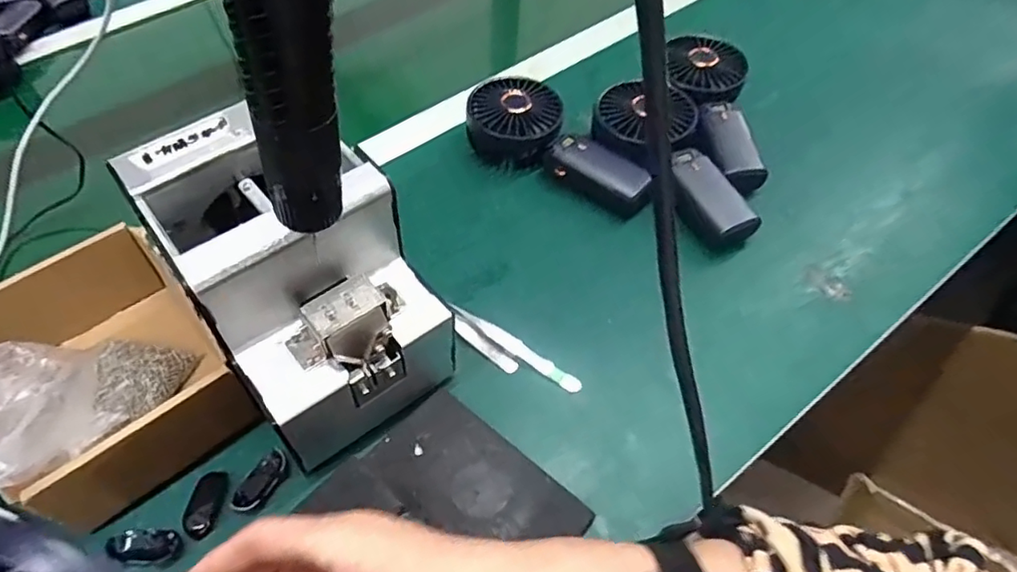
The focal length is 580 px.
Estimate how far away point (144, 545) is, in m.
0.350
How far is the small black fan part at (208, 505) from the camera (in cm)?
37.2
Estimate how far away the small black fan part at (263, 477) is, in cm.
37.6
